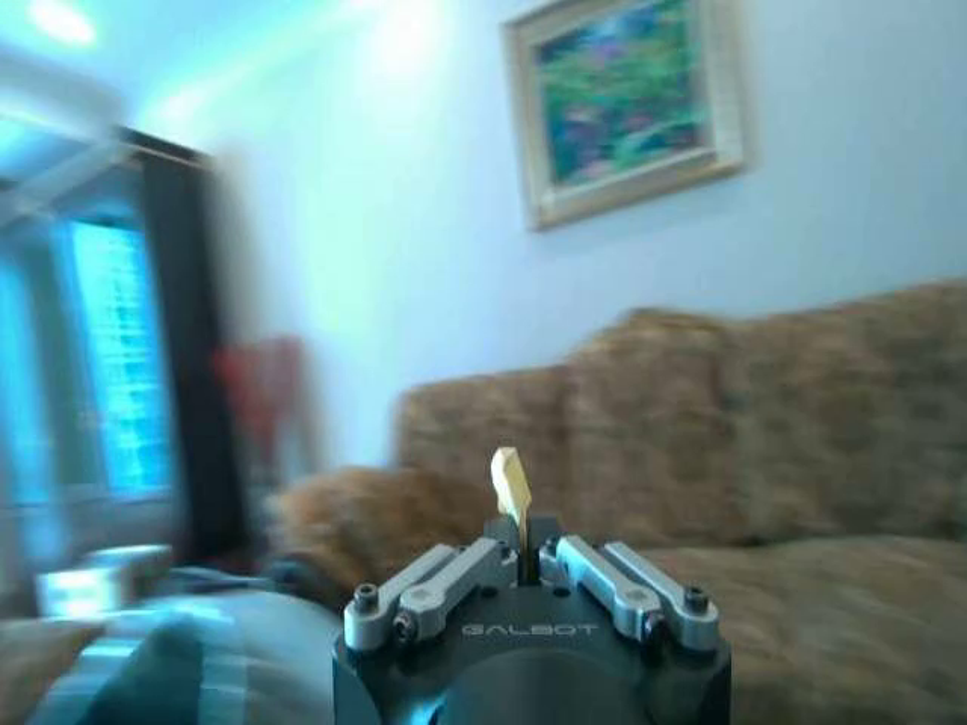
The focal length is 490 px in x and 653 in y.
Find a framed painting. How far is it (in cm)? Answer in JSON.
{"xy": [626, 83], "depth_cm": 185.6}
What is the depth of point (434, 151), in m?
2.175
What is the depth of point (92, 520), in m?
2.609
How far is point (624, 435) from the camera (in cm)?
164.1
